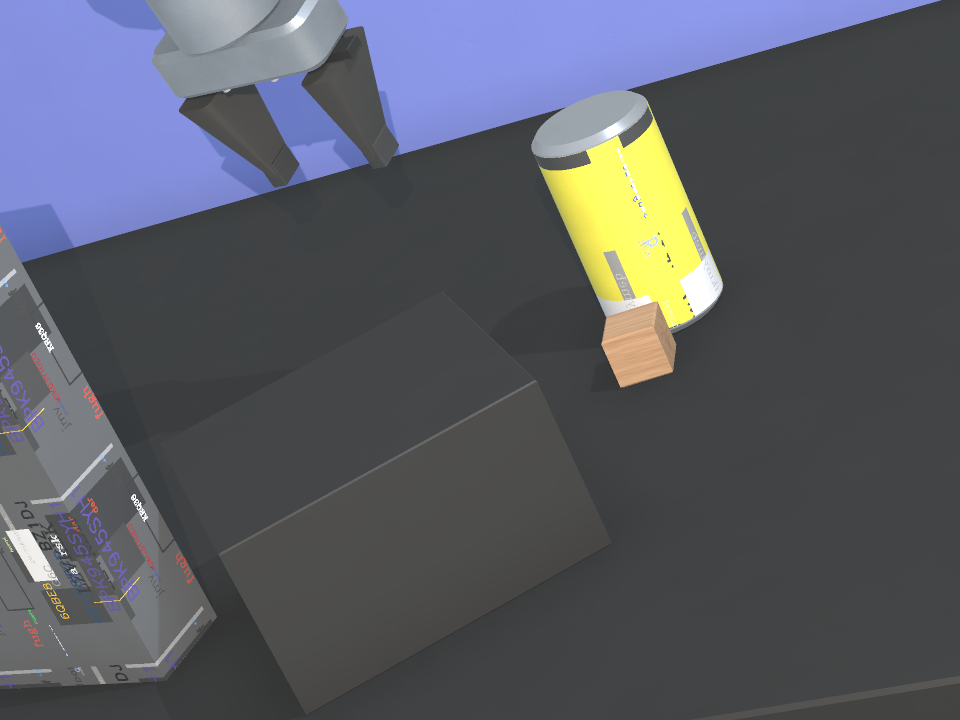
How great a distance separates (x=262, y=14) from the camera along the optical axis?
4.147 feet

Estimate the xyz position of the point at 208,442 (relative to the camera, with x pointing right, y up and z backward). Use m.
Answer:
(-0.133, -0.040, -1.198)

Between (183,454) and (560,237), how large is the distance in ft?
1.222

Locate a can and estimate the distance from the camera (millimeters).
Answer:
(627,208), 1277 millimeters

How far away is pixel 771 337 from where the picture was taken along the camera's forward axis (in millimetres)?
1261

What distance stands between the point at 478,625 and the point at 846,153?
0.437 meters

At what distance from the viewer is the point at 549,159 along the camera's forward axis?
1276 mm

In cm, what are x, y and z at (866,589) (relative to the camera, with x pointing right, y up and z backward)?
(16.3, -9.7, -102.7)

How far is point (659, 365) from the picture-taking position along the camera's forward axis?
1.270 m

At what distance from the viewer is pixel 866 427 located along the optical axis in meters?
1.143

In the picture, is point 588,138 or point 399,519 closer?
point 399,519

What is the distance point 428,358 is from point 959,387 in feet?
0.826

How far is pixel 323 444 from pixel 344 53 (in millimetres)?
238

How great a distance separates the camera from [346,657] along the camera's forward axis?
1121 mm

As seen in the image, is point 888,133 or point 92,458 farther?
point 888,133

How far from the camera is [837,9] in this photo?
159.6cm

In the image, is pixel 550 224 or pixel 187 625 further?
pixel 550 224

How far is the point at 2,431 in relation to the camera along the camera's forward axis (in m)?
1.153
